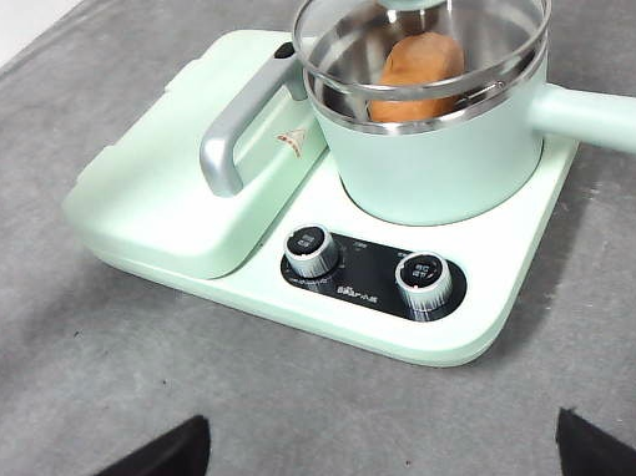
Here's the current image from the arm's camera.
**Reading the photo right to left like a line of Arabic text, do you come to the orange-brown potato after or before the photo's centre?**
before

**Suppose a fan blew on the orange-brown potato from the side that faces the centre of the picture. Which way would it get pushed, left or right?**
right

